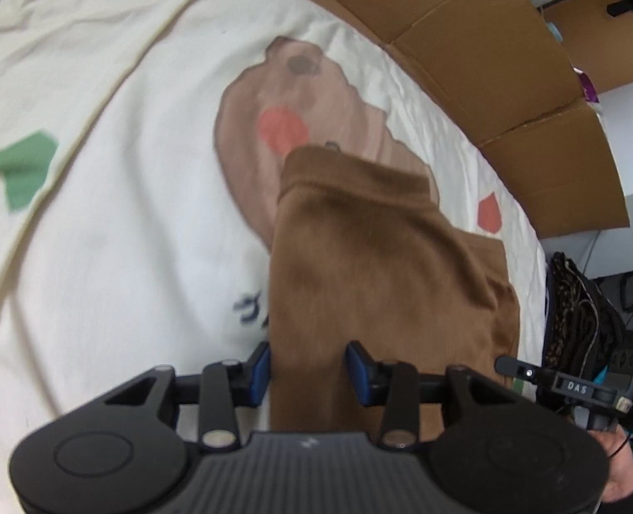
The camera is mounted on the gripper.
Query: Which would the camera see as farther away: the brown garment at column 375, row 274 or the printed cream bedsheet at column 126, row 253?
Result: the brown garment
